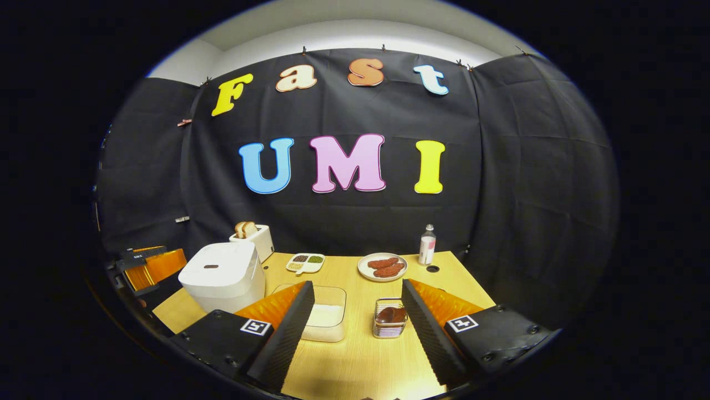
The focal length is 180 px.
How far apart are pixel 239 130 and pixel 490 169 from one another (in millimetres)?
1463

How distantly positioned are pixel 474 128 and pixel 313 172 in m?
1.03

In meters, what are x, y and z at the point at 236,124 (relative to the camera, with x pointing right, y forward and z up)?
(-0.677, 0.747, 0.513)

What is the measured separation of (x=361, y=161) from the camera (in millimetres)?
848

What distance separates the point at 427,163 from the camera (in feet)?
2.86

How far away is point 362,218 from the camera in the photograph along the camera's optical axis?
90.0cm

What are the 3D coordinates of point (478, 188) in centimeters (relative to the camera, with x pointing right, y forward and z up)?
(75.3, 91.2, 11.2)

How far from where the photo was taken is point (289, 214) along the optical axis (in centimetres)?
88.8

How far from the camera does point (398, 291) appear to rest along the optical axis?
1.768ft

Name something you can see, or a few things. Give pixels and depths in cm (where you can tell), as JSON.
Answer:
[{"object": "toaster", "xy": [254, 238], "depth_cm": 69.6}, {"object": "plate", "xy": [367, 269], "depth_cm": 69.6}, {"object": "divided dish", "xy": [305, 263], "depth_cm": 74.6}, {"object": "bottle", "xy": [427, 245], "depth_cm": 66.9}, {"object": "wire chopstick holder", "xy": [389, 326]}]

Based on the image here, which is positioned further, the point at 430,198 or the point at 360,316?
the point at 430,198

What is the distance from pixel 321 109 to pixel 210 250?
2.886ft

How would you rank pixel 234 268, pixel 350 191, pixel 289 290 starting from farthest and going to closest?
1. pixel 350 191
2. pixel 234 268
3. pixel 289 290

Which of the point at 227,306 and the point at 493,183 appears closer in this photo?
the point at 227,306

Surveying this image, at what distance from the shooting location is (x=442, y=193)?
0.90 metres

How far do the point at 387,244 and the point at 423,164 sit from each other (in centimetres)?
52.2

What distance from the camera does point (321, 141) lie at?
81.6 cm

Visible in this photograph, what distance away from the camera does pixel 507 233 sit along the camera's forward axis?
0.68 metres
